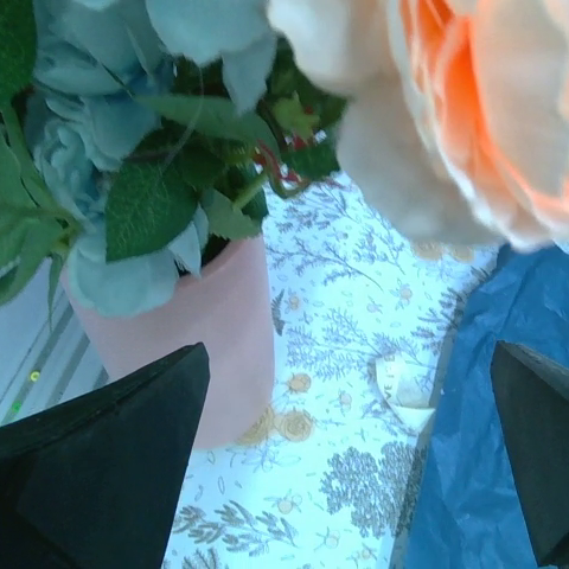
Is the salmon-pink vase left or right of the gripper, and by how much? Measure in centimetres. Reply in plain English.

The side offset from the fingertips to the salmon-pink vase works out to 6.2 cm left.

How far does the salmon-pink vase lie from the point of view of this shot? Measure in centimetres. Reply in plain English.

The distance between the camera and the salmon-pink vase comes out to 23.1 cm.

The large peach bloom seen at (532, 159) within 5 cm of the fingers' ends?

no

